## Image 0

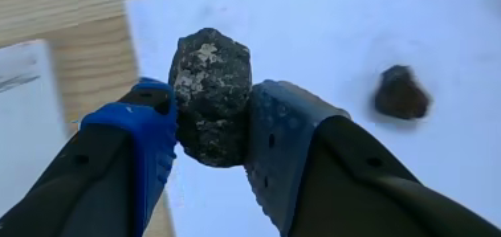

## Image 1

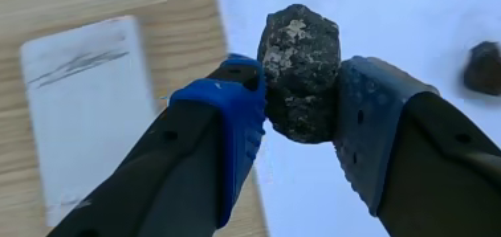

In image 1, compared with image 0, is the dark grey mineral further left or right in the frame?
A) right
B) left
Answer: A) right
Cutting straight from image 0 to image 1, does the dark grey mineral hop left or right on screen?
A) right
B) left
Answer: A) right
